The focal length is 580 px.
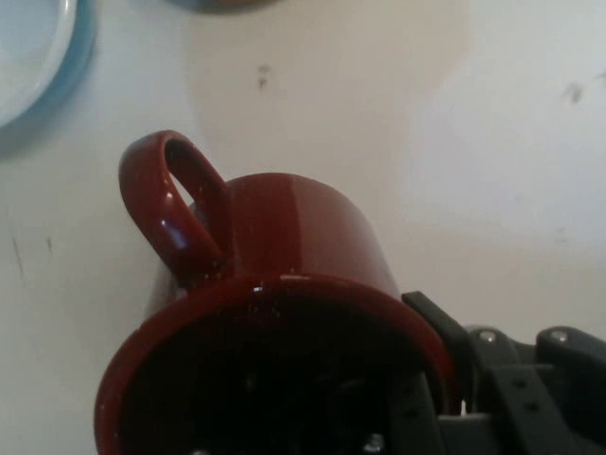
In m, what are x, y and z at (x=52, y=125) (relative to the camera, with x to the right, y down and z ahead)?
(-0.158, -0.065, 0.369)

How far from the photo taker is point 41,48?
0.36 meters

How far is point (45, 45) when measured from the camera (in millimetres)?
362

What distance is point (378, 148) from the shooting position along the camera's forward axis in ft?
1.13

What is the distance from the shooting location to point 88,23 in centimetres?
35.7

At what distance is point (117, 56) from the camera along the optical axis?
360 millimetres

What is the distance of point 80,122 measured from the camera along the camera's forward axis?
1.201 feet

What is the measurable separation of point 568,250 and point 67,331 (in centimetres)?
31.5

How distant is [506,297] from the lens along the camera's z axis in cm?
34.3

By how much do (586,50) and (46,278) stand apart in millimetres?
355

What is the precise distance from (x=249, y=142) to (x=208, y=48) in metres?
0.06

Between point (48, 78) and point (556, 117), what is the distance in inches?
11.16

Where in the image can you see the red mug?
(282, 283)

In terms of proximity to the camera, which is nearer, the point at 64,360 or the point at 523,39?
the point at 523,39

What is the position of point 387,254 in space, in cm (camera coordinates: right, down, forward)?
(5.1, 1.6, 34.9)

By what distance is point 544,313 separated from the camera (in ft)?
1.12
